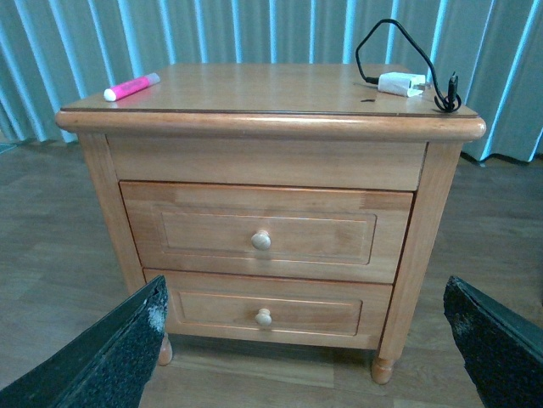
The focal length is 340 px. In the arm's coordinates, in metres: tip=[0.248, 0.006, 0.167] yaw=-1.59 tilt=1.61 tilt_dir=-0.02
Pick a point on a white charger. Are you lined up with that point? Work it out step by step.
White charger: at (401, 83)
Where the gripper would land if lowered vertically: below the picture
Error right in the picture ~ 0.150 m
Error up in the picture ~ 0.362 m
Picture right, in the arm's axes = (cos(yaw), sin(yaw)) = (cos(-1.59), sin(-1.59)) = (-0.019, -1.000)
Picture up, in the arm's axes = (-sin(yaw), cos(yaw)) = (1.000, -0.019)
Move = error right * picture right + error up * picture up = 0.150 * (-0.019, -1.000) + 0.362 * (1.000, -0.019) = (0.359, -0.157) m
New position = tip + move = (0.248, 0.006) + (0.359, -0.157) = (0.607, -0.151) m
Distance to move = sqrt(0.359**2 + (-0.157)**2) = 0.392 m
Lined up (within 0.02 m)? 0.392 >= 0.02, so no
